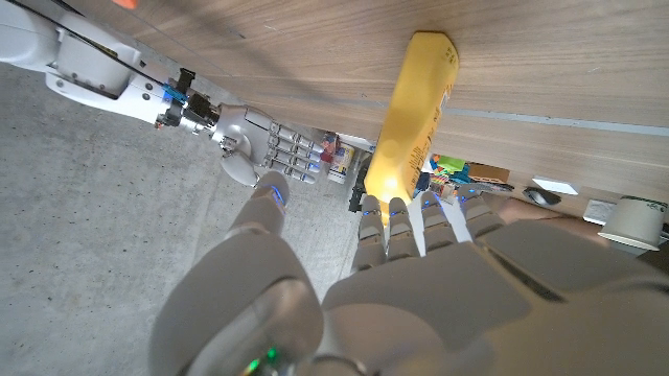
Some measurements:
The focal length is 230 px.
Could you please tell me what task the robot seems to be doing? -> The robot seems to be reaching for a yellow object on a wooden surface.
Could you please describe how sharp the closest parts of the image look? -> Slightly soft and blurry
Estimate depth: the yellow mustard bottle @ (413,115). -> Roughly 22.8 cm from the viewpoint.
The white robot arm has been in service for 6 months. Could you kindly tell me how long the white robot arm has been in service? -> The white robot arm has been in service for 6 months.
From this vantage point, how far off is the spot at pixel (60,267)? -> About 65.3 cm from the camera.
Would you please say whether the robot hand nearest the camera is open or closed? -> It is open
